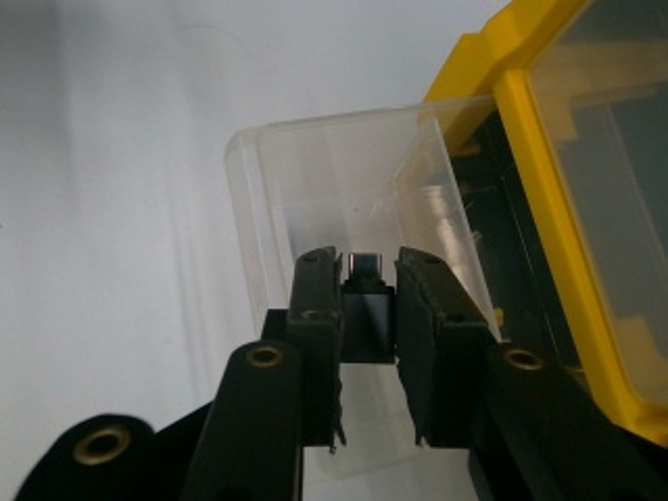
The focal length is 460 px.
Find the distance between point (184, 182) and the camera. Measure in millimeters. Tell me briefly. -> 257 millimeters or so.
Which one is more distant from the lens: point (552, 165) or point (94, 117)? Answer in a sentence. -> It's point (94, 117).
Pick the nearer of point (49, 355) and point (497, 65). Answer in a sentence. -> Point (497, 65) is closer to the camera.
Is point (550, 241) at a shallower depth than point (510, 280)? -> yes
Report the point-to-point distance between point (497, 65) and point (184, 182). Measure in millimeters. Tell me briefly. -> Close to 175 millimeters.
